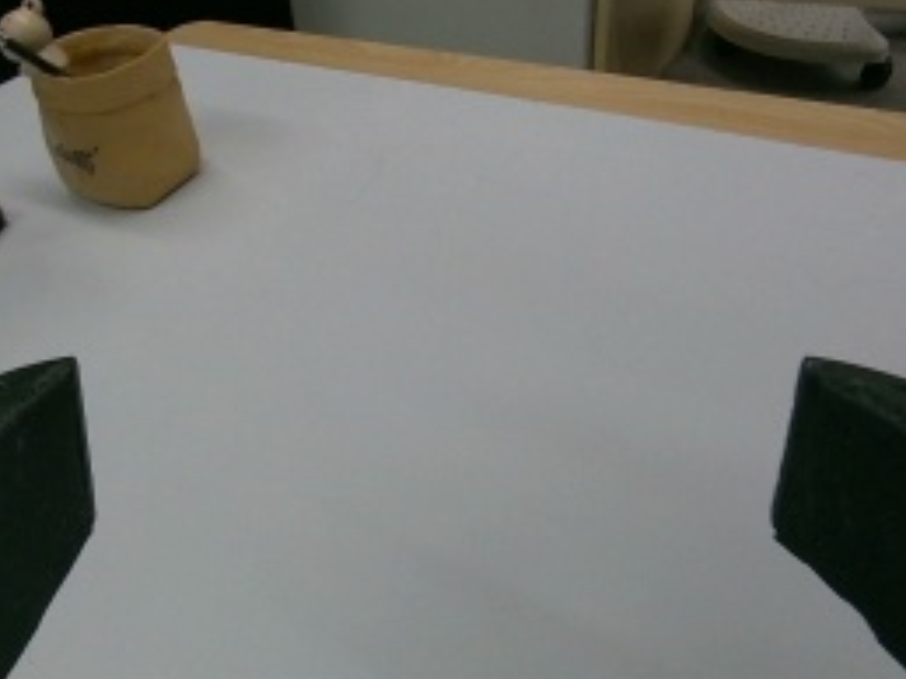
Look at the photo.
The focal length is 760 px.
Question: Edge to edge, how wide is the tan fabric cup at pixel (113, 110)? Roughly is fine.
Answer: 7 centimetres

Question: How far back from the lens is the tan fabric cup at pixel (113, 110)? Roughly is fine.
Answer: 38 centimetres

